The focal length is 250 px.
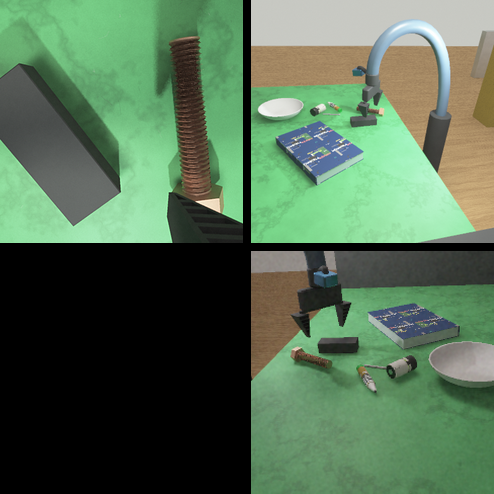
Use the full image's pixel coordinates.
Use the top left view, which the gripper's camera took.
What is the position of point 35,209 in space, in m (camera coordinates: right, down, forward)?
(-0.064, 0.065, 0.188)

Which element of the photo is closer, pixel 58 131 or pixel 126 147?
pixel 58 131

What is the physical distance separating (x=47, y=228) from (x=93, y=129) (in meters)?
0.084

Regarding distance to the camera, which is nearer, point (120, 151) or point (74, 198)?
point (74, 198)

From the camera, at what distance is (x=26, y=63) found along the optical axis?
17.3 cm

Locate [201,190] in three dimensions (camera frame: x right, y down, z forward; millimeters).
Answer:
(52, 45, 165)

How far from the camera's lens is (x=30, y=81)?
148 mm

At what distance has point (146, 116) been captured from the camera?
181mm

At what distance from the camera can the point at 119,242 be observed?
0.194 meters

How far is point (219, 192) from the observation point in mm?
166

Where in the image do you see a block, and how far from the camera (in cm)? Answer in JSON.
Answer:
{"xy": [48, 142], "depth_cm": 15.3}

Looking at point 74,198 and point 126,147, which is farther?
point 126,147

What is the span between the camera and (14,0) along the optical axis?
167 millimetres

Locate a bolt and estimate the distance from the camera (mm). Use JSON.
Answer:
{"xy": [192, 126], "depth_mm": 159}

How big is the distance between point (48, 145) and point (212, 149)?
11.6cm

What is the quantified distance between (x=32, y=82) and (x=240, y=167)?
0.514ft

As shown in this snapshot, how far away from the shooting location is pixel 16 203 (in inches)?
7.37

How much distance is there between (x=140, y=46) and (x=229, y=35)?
6.2cm

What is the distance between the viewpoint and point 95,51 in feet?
0.569
